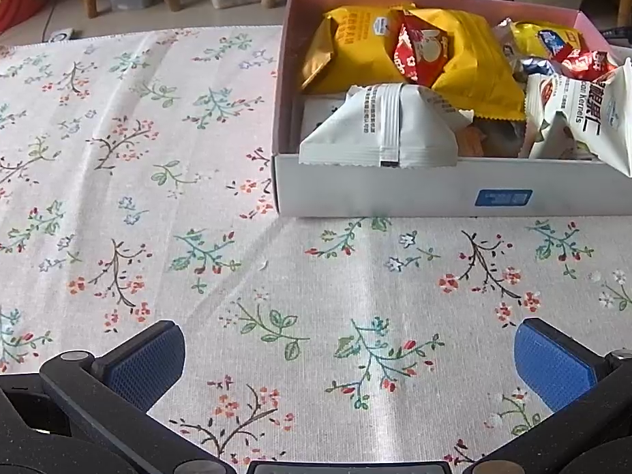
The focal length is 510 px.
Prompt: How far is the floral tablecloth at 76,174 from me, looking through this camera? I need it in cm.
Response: 30.8 cm.

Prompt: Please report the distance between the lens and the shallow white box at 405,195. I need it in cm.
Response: 27.2 cm.

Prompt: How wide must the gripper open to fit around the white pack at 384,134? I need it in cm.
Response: 4.1 cm.

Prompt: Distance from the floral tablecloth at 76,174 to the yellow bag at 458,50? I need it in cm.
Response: 26.4 cm.

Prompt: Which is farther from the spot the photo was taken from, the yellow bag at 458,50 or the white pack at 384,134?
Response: The yellow bag.

